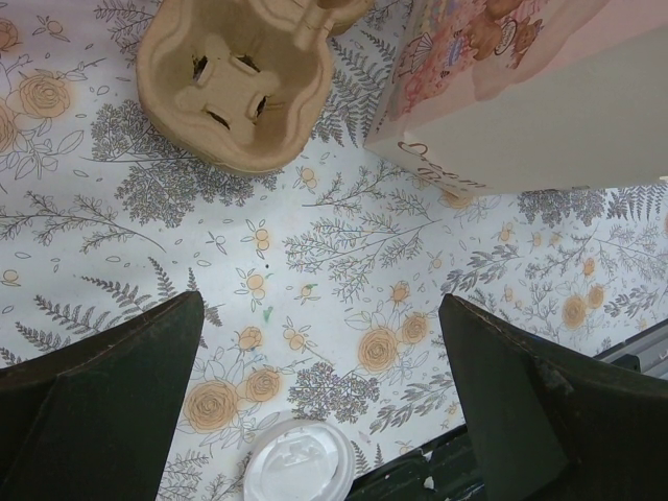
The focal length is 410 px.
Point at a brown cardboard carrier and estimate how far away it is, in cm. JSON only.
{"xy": [235, 72], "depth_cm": 27.5}
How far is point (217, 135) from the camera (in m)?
0.234
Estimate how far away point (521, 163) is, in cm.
26.6
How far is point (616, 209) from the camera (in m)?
0.487
